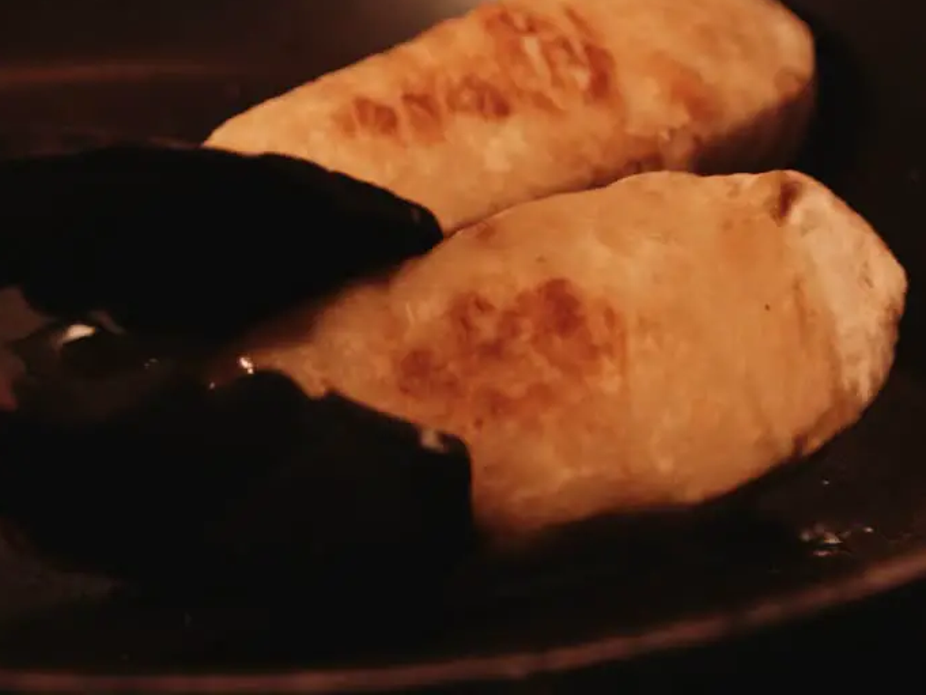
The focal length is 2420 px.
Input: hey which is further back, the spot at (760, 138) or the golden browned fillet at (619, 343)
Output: I think the spot at (760, 138).
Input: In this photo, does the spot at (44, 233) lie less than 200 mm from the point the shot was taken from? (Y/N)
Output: N
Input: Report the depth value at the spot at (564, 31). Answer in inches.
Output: 22.1 in from the camera.
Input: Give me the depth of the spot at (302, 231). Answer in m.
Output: Depth: 0.489 m.
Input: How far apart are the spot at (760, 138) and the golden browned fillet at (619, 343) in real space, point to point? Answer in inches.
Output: 4.0 in
